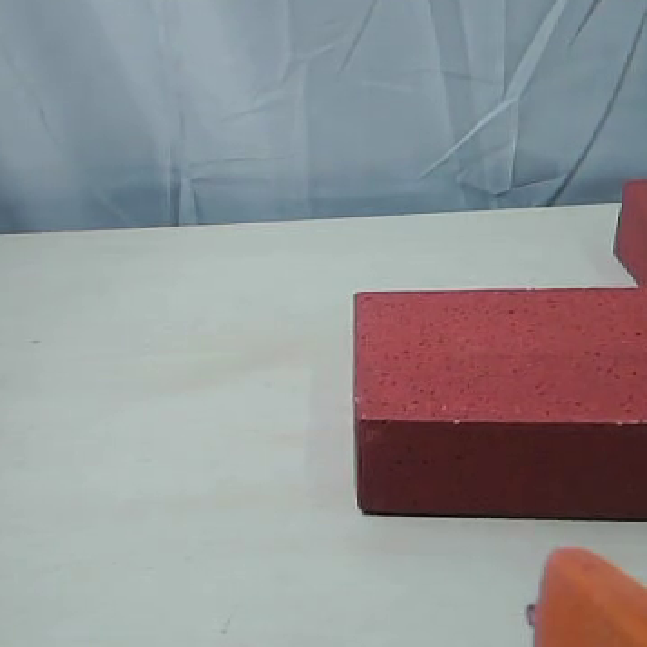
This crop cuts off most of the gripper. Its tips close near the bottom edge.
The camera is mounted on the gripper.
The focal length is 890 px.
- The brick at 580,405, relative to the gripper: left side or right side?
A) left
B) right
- B
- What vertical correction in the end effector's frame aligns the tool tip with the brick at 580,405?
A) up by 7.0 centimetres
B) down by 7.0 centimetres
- B
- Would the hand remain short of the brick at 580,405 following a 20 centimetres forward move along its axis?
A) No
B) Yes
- B
